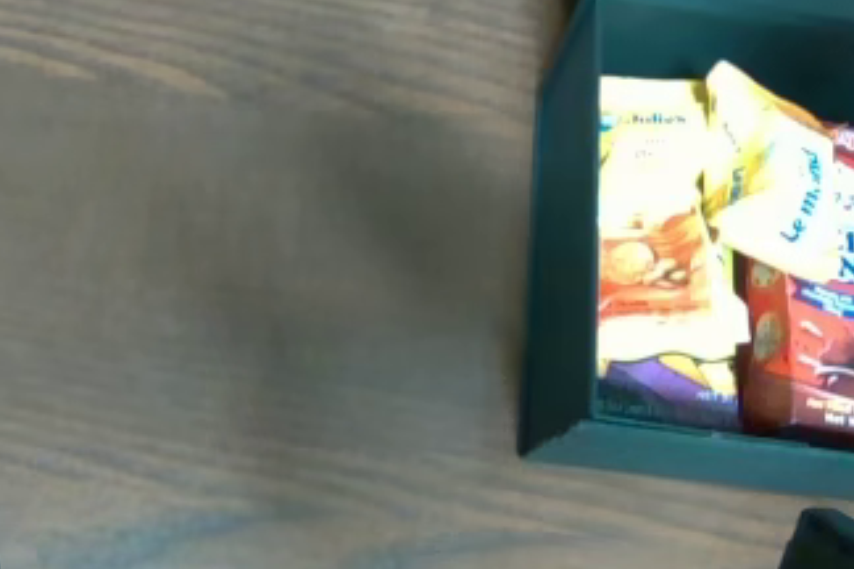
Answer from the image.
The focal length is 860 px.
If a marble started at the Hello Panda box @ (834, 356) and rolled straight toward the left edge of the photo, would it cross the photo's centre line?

yes

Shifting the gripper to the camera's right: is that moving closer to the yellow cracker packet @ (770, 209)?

yes

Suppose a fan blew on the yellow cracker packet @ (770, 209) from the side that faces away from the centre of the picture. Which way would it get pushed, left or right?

left

